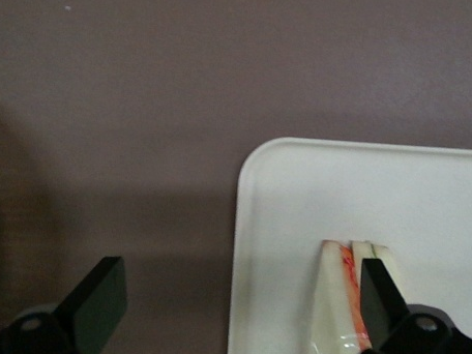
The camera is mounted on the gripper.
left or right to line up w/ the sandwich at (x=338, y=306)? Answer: Right.
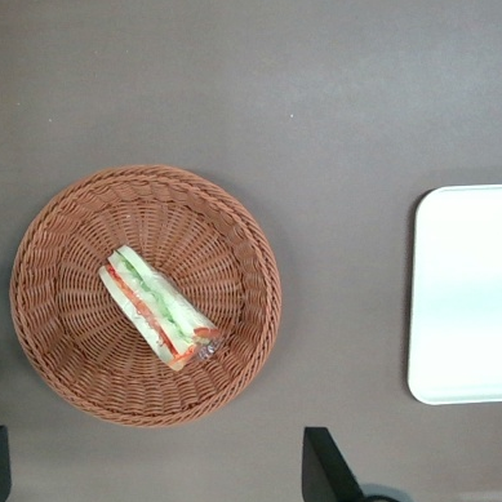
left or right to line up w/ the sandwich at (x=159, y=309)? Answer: Left.
